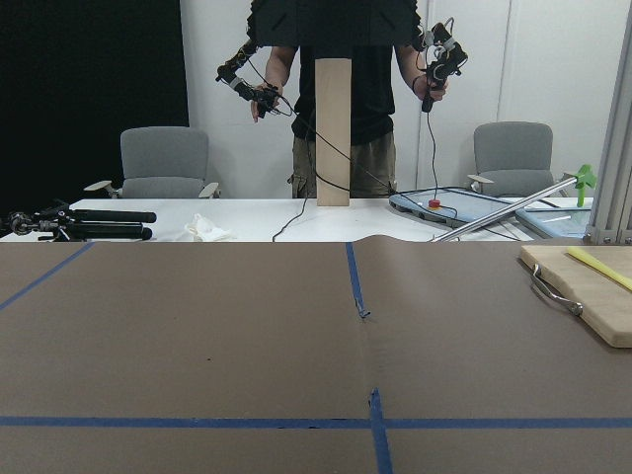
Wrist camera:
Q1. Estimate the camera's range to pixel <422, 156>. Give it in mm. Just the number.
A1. 2572

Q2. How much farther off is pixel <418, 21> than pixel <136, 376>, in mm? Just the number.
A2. 787

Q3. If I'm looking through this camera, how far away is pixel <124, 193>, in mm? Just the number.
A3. 2244

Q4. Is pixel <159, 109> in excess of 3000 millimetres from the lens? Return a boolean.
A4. False

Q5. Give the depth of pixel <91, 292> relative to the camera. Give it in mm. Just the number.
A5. 549

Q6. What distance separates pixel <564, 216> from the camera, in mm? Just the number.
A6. 1099

